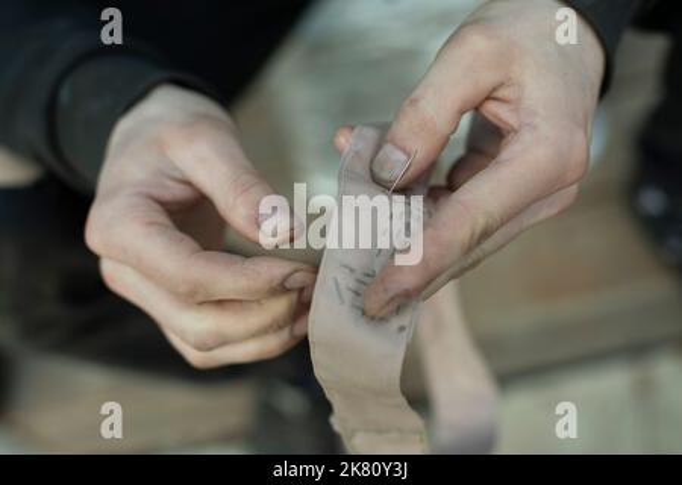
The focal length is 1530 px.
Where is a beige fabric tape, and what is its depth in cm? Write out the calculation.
Location: (385, 341)
Endpoints: (355, 129), (434, 450)
Apparent size = sqrt((434 - 355)^2 + (450 - 129)^2) = 331 px
Actual size ≈ 13.5 cm
Distance = focal length * actual size / apparent size = 1530 * 13.5 / 331 = 62.4 cm
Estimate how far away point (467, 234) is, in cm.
60.1
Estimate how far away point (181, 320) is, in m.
0.666
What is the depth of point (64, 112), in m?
0.743
